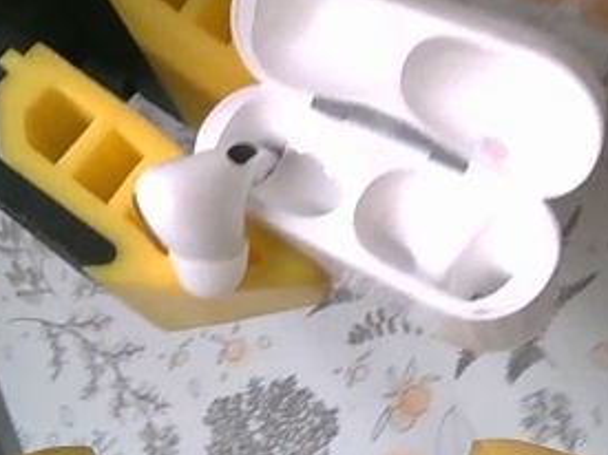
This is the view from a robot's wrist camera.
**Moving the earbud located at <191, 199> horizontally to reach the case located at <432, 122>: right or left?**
right

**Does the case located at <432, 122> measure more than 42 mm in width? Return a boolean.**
True

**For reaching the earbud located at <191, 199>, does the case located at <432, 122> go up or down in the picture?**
down

